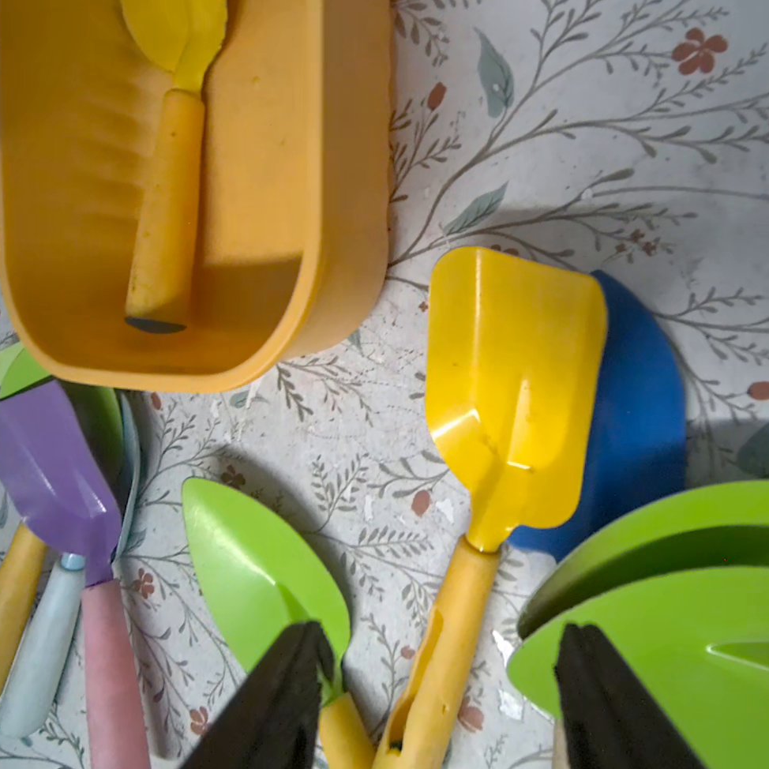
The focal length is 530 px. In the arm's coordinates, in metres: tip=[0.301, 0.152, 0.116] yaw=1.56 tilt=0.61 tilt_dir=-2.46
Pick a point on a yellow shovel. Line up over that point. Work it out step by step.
Yellow shovel: pixel (519, 317)
Spot straight below the gripper: (559, 511)
Gap right in the image ≈ -0.014 m
Gap up in the image ≈ 0.060 m
Image right, in the arm's axes = (cos(yaw), sin(yaw)) = (cos(1.56), sin(1.56)) = (0.011, 1.000)
Image up, in the arm's axes = (-sin(yaw), cos(yaw)) = (-1.000, 0.011)
Move = gap right × image right + gap up × image up = -0.014 × (0.011, 1.000) + 0.060 × (-1.000, 0.011) = (-0.060, -0.013) m
Target = tip + move = (0.301, 0.152) + (-0.060, -0.013) = (0.241, 0.139) m
Distance to move = √((-0.060)² + (-0.013)²) = 0.061 m
Lined up before the move (within 0.02 m)? 0.061 ≥ 0.02, so no
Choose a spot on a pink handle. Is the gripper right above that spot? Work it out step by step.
Pink handle: pixel (114, 696)
Spot straight below the gripper: (559, 511)
Gap right in the image ≈ -0.227 m
Gap up in the image ≈ -0.118 m
Image right, in the arm's axes = (cos(yaw), sin(yaw)) = (cos(1.56), sin(1.56)) = (0.011, 1.000)
Image up, in the arm's axes = (-sin(yaw), cos(yaw)) = (-1.000, 0.011)
Move = gap right × image right + gap up × image up = -0.227 × (0.011, 1.000) + (-0.118) × (-1.000, 0.011) = (0.116, -0.228) m
Target = tip + move = (0.301, 0.152) + (0.116, -0.228) = (0.417, -0.076) m
Distance to move = √(0.116² + (-0.228)²) = 0.256 m
Lined up (within 0.02 m)? 0.256 ≥ 0.02, so no
